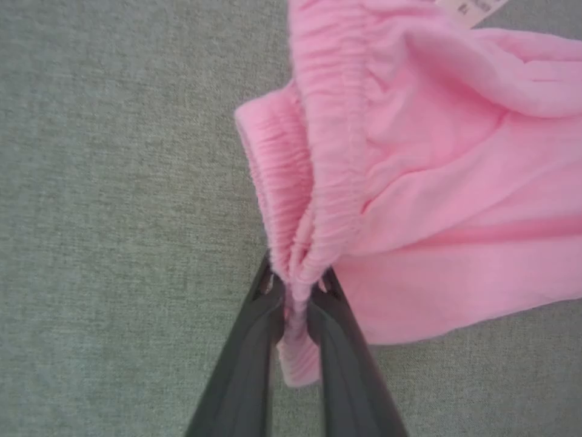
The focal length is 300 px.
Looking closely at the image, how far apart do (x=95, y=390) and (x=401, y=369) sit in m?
0.14

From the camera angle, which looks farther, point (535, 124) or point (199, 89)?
point (535, 124)

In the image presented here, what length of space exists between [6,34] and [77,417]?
160 millimetres

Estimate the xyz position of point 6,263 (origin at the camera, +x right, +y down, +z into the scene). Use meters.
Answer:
(-0.109, 0.017, 0.116)

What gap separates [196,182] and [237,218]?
23 mm

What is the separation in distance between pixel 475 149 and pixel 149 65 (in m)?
0.16

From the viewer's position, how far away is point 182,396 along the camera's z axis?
0.429 ft

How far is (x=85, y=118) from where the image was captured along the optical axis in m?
0.12

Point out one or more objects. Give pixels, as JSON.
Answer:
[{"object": "gathered elastic waistband", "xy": [321, 158]}]

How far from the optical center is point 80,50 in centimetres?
12.4

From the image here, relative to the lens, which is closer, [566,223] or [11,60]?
[11,60]

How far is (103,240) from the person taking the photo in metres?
0.12

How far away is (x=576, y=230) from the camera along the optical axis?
16.1 cm

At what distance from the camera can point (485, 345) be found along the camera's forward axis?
0.521 ft

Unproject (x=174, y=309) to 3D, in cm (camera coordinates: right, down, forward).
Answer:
(-4.8, 3.8, 12.7)

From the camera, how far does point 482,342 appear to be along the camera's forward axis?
158mm

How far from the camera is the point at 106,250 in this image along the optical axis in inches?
4.79

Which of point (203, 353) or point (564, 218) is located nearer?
point (203, 353)
